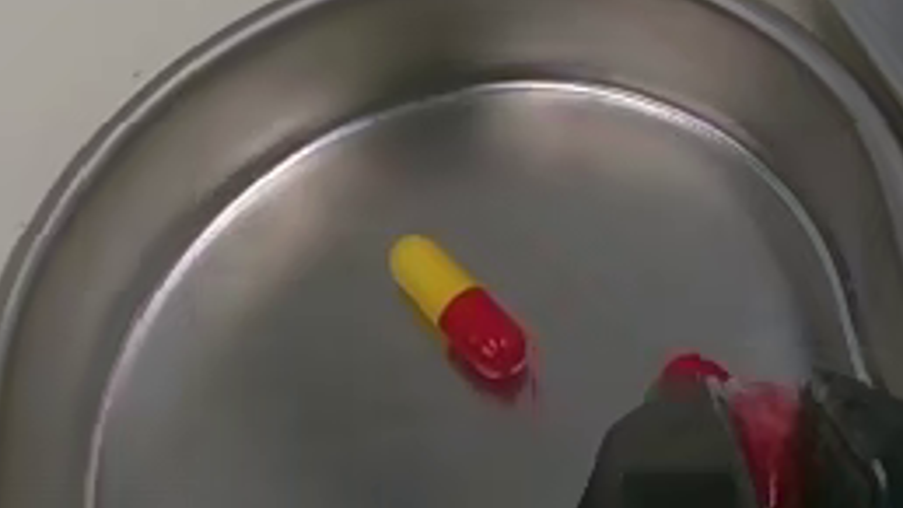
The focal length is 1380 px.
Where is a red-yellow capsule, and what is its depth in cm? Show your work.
Location: (446, 292)
Edge pixels: (393, 246), (519, 373)
Size in pixels = sqrt((519 - 393)**2 + (373 - 246)**2) = 179 px
Real size ~ 2.2 cm
Depth = focal length * real size / size in pixels = 1380 * 2.2 / 179 = 17.0 cm
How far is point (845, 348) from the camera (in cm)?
16.1
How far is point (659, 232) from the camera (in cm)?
17.0
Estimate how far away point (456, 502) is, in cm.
15.7
